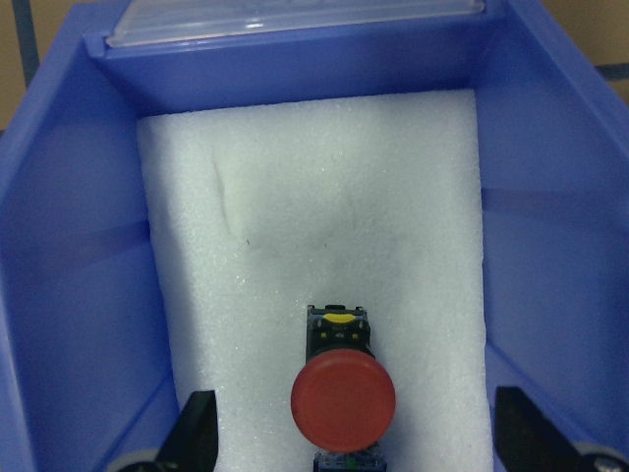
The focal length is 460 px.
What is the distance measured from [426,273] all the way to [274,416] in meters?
0.111

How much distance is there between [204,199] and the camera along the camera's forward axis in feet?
0.760

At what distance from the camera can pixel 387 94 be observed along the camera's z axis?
22.8 cm

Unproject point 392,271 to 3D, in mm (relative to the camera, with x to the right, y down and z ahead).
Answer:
(39, 18, 237)

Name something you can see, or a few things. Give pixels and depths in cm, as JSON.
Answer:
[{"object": "red button", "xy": [343, 394], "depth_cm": 16.6}]

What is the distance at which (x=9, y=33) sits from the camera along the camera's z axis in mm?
249

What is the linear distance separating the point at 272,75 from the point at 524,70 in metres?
0.106

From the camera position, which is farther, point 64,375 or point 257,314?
point 257,314

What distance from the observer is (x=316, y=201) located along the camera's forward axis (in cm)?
23.2

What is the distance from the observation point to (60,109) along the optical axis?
6.61 inches

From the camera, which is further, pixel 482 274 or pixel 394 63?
pixel 482 274

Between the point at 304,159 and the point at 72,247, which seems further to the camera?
the point at 304,159

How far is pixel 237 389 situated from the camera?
0.243 metres

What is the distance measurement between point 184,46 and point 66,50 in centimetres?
4.6

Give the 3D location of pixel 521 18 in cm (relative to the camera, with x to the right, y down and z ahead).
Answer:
(7.9, -8.5, 17.7)

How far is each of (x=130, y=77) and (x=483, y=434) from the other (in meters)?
0.253

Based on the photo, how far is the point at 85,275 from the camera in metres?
0.175

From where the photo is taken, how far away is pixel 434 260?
237 mm
